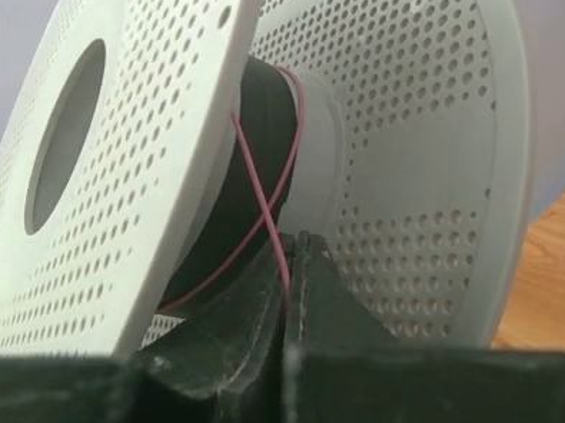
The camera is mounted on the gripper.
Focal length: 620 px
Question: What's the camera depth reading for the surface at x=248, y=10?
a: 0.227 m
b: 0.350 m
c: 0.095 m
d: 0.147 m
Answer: c

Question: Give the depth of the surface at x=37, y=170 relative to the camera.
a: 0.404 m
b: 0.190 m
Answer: b

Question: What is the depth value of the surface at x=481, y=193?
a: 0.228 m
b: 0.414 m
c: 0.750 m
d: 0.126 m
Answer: d

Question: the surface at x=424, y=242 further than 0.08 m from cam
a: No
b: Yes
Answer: b

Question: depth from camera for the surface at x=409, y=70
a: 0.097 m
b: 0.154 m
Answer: b

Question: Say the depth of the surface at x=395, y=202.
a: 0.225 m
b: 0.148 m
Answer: b

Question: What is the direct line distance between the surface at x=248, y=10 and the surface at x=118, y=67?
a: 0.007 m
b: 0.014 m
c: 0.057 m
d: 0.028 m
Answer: c

